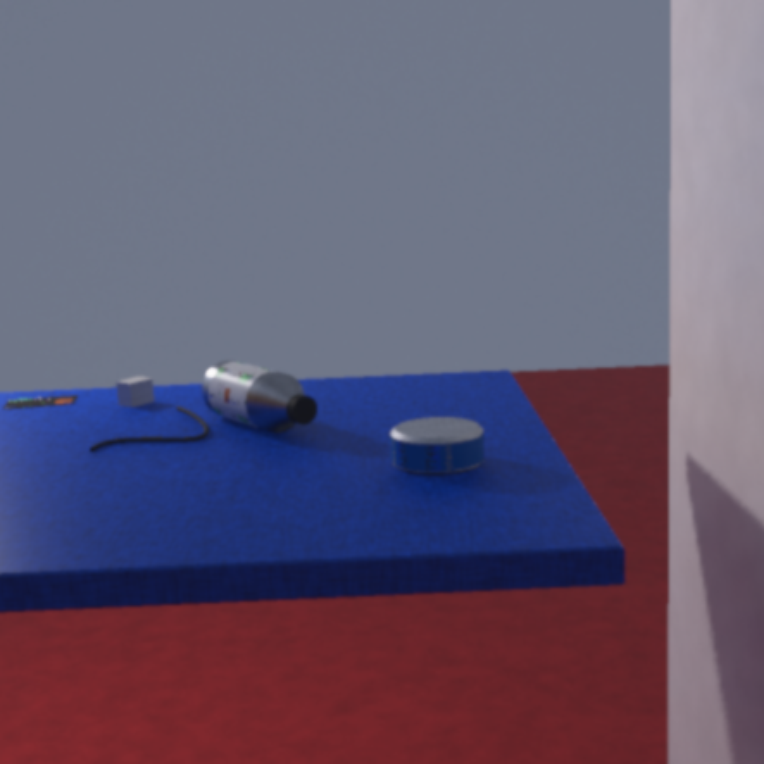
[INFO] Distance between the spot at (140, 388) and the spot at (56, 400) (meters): 0.125m
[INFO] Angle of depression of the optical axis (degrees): 11 degrees
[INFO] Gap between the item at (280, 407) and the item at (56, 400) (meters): 0.217m
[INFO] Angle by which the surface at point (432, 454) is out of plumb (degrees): 0 degrees
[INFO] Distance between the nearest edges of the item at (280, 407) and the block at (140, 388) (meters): 0.131m
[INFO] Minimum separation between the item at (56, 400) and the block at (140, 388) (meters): 0.063m
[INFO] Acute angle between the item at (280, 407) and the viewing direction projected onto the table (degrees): 36 degrees
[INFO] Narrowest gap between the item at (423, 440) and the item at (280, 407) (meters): 0.122m
